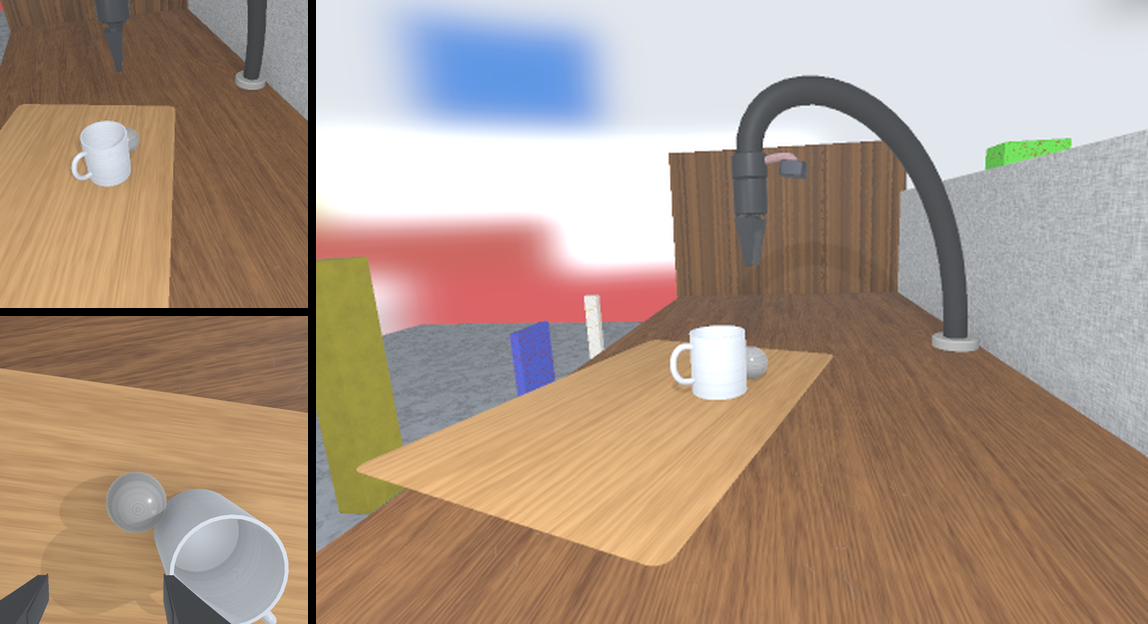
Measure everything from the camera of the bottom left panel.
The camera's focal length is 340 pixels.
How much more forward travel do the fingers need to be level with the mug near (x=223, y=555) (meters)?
0.197m
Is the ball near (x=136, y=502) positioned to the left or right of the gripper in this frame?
right
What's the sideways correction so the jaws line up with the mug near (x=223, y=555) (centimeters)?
right by 10.9cm
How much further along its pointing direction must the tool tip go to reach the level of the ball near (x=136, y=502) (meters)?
0.142m
